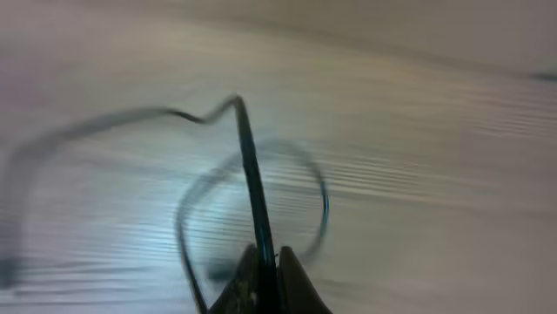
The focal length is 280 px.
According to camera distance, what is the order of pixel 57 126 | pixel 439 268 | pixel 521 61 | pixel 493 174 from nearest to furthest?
pixel 57 126 < pixel 439 268 < pixel 493 174 < pixel 521 61

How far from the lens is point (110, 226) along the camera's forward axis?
24.7cm

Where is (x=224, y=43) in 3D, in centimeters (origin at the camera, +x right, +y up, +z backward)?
(-5.3, 11.6, -29.2)

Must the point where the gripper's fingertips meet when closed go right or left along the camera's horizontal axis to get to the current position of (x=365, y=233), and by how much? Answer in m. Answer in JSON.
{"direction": "right", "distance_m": 0.087}

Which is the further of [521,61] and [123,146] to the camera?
[521,61]

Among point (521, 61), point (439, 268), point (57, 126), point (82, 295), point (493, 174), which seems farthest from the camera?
point (521, 61)

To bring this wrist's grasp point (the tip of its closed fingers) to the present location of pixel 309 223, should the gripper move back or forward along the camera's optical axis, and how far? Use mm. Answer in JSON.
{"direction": "forward", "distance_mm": 176}

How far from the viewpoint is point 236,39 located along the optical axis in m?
0.294

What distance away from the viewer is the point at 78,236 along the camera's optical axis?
242mm

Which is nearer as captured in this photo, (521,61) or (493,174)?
(493,174)

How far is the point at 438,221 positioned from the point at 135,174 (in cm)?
30.1

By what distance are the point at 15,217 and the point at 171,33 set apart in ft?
0.710

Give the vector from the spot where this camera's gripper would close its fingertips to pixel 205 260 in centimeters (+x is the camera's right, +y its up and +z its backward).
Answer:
(-6.3, -5.9, -15.8)

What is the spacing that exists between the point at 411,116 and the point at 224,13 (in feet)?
0.749

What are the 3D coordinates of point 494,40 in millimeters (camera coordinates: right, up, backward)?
(262, 137, -334)

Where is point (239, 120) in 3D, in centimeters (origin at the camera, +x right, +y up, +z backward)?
(-3.6, 3.4, -27.9)

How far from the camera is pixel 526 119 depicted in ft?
1.063

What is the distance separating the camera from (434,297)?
0.897 ft

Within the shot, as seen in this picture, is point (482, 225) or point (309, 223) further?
point (482, 225)

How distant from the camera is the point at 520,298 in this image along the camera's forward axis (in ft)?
0.933

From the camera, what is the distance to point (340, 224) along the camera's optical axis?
0.900 ft

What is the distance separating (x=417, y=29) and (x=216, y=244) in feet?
1.057

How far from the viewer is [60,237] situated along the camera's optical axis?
0.789 ft

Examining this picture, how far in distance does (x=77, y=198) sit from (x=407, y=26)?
0.385m

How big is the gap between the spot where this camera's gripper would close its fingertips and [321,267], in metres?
0.189

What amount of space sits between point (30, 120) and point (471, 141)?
0.443m

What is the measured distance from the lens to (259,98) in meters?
0.286
